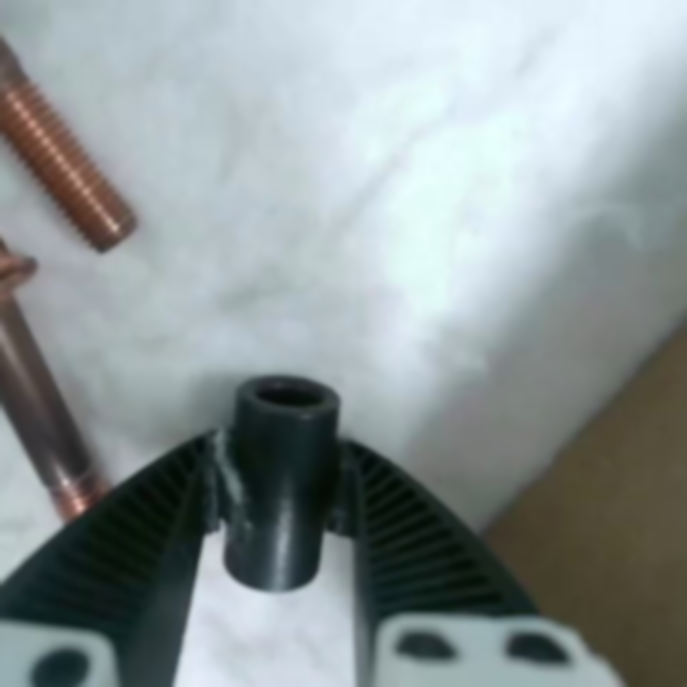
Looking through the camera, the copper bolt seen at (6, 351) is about 0.123 m away.
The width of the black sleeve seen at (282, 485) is 0.028 m.
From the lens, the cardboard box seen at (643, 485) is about 0.116 m away.
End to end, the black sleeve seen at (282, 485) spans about 0.042 m.
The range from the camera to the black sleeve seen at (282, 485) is 0.119 m.
